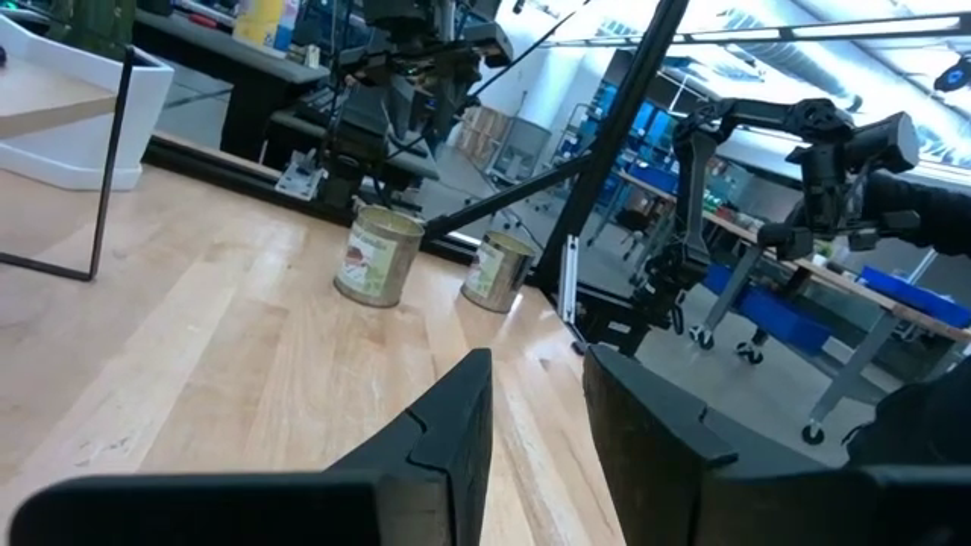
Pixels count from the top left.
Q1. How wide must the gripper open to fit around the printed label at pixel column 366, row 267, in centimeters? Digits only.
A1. 4.7

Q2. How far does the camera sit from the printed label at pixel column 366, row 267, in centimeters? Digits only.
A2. 51.6

